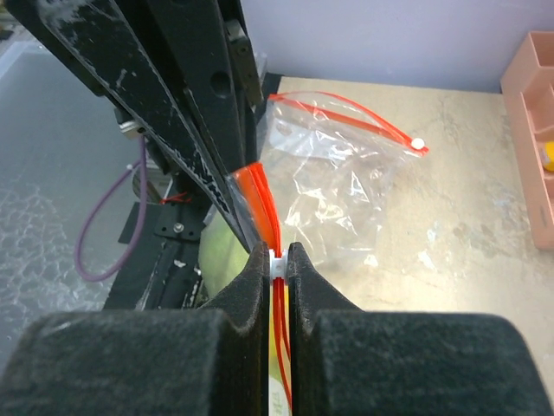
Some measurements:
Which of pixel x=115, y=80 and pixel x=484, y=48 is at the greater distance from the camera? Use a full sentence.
Of pixel x=115, y=80 and pixel x=484, y=48, the more distant from the viewpoint is pixel x=484, y=48.
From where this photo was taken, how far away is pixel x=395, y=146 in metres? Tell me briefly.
In camera coordinates, pixel x=395, y=146 has a depth of 0.522 metres.
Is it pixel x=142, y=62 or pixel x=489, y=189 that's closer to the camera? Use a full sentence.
Between pixel x=489, y=189 and pixel x=142, y=62, the nearer to the camera turns out to be pixel x=142, y=62.
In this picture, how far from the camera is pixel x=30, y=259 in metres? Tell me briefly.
The picture puts pixel x=30, y=259 at a depth of 0.460 metres.
